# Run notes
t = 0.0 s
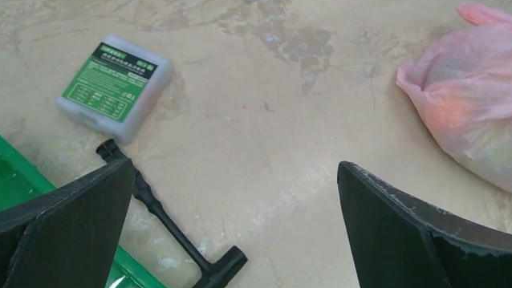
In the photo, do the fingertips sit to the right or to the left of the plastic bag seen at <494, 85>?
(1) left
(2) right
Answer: 1
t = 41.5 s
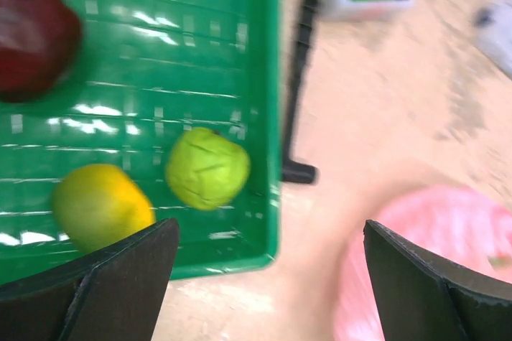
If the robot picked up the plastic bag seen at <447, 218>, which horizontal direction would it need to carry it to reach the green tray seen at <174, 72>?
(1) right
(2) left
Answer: 2
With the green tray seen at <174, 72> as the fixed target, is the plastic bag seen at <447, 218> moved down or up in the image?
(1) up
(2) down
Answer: 1
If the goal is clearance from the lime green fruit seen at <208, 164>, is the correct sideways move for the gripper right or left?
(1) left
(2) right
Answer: 2
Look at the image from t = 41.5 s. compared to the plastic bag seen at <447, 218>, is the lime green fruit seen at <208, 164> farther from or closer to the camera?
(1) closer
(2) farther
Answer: 1
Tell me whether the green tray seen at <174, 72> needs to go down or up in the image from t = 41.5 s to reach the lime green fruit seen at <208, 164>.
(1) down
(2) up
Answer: 1
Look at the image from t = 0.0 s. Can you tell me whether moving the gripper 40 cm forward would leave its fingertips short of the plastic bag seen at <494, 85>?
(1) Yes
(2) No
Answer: 2
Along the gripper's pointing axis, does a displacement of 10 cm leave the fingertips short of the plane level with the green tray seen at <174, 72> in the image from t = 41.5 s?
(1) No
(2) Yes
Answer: 2
